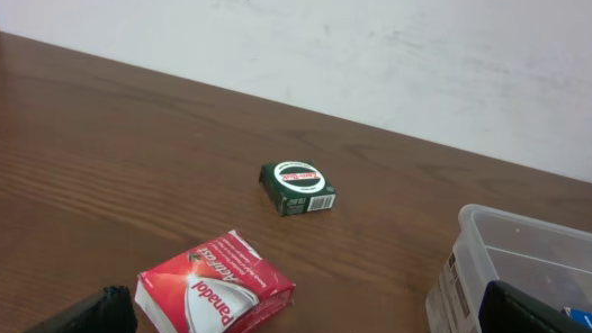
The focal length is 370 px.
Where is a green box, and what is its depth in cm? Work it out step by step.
Location: (299, 189)
Edge pixels: (266, 190), (329, 183)
Apparent size = sqrt((329 - 266)^2 + (190 - 183)^2) = 63 px
True size ≈ 6.9 cm
Depth = focal length * true size / apparent size = 370 * 6.9 / 63 = 40.5 cm
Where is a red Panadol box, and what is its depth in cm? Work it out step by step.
Location: (214, 290)
Edge pixels: (159, 330), (260, 257)
Apparent size = sqrt((260 - 159)^2 + (330 - 257)^2) = 125 px
True size ≈ 8.2 cm
Depth = focal length * true size / apparent size = 370 * 8.2 / 125 = 24.3 cm
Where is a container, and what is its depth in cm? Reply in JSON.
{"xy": [586, 272], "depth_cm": 29.7}
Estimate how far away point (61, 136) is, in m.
0.41
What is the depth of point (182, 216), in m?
0.34
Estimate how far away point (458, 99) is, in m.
0.58
